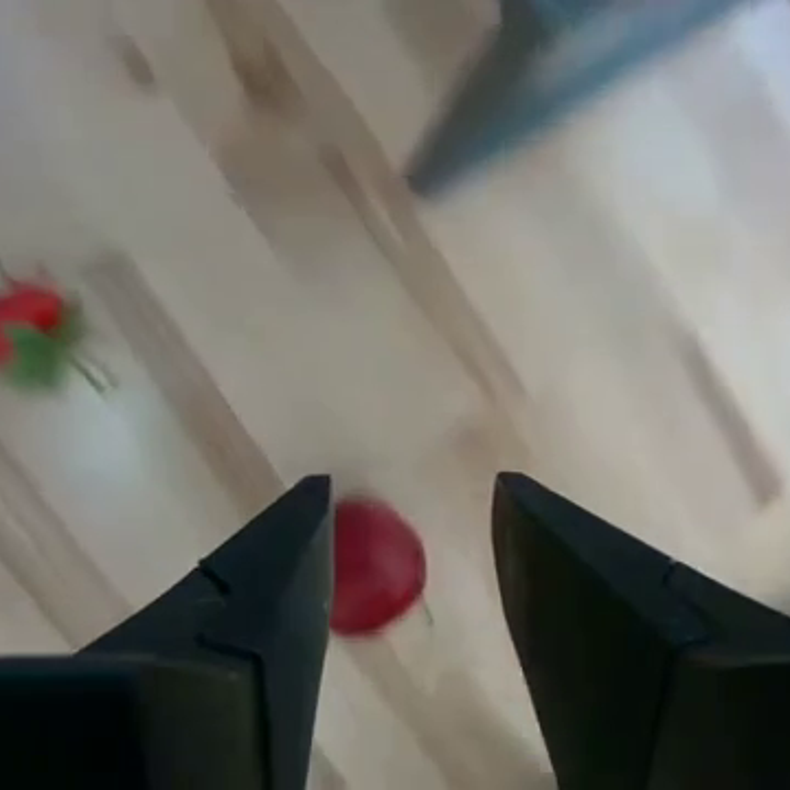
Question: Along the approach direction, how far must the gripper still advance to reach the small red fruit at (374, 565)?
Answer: Roughly 4.0 inches.

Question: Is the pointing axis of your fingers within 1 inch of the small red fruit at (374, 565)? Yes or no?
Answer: no

